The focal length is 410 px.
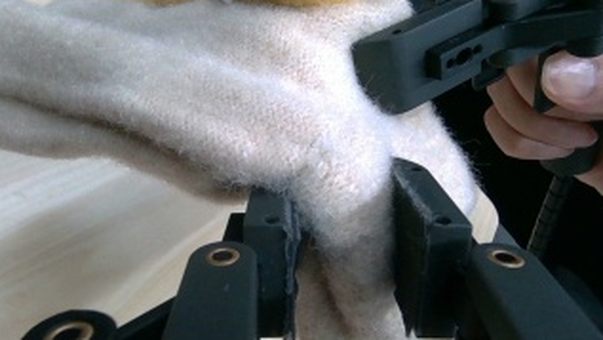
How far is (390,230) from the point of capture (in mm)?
91

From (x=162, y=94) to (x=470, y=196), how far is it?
9.5 centimetres

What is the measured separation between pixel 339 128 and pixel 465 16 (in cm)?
5.8

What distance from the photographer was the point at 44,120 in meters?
0.118

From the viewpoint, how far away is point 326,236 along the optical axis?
89 mm

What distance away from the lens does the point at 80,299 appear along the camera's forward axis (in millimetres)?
231

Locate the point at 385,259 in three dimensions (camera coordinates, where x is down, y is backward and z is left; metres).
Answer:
(0.020, -0.091, -0.018)

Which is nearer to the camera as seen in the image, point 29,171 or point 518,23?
point 518,23

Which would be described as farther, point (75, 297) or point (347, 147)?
point (75, 297)

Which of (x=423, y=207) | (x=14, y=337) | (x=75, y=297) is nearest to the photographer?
(x=423, y=207)

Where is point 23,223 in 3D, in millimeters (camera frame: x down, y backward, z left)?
(30, -233, 158)

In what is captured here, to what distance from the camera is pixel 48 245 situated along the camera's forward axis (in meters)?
0.235

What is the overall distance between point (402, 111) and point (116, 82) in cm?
7.9

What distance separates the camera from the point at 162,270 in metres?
0.264

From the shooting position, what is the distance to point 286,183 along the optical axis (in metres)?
0.089

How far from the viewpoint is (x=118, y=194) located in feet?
0.893

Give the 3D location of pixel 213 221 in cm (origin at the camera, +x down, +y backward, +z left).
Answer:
(3.7, -30.2, 6.4)

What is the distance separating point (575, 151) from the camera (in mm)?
196

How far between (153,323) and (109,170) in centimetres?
24.1

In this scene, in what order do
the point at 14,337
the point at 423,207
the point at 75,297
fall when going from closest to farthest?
the point at 423,207 → the point at 14,337 → the point at 75,297

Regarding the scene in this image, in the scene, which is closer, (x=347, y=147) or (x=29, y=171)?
(x=347, y=147)

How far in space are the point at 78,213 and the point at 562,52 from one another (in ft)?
0.857

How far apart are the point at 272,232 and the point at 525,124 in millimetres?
157
